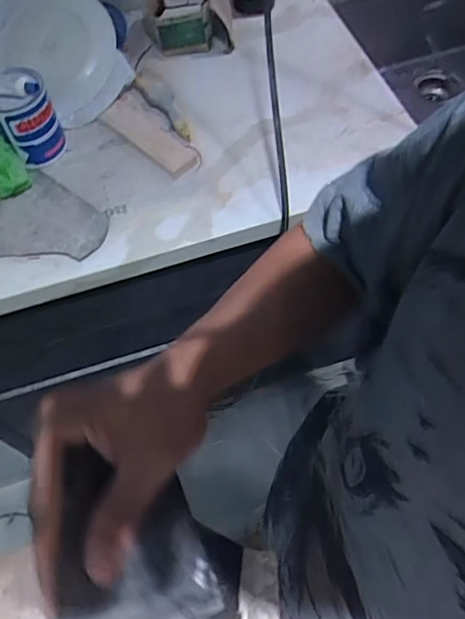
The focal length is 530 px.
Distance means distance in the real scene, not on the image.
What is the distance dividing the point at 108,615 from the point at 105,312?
2.281 ft

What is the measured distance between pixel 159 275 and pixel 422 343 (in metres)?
0.601

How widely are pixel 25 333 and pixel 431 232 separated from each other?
759 millimetres

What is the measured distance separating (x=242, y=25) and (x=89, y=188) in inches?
17.89

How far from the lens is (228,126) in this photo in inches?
36.16

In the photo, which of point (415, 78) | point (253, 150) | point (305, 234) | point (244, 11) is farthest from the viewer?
point (415, 78)

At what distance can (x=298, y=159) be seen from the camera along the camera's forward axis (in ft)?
2.831

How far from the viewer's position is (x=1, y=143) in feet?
2.571

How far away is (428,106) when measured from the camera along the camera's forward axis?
4.123 feet

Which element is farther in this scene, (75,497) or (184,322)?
(184,322)

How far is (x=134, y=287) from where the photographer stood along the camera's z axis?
0.857m

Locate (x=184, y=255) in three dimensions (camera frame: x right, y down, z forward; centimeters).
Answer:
(-7.5, -8.4, 81.5)

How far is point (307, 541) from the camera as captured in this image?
40.9cm

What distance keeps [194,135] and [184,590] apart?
0.753 m

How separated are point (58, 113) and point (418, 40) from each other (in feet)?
2.685

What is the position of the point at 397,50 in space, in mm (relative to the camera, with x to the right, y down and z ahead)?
(366, -575, 1175)

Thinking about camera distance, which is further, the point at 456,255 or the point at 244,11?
the point at 244,11

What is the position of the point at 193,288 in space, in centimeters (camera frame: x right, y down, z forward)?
(-7.1, -3.8, 93.8)

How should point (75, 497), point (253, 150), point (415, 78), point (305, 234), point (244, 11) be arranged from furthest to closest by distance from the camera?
point (415, 78) → point (244, 11) → point (253, 150) → point (305, 234) → point (75, 497)

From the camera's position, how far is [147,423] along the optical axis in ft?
0.942

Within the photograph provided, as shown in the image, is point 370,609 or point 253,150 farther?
point 253,150

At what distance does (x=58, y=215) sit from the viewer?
32.66 inches

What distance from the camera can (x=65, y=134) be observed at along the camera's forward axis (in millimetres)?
892
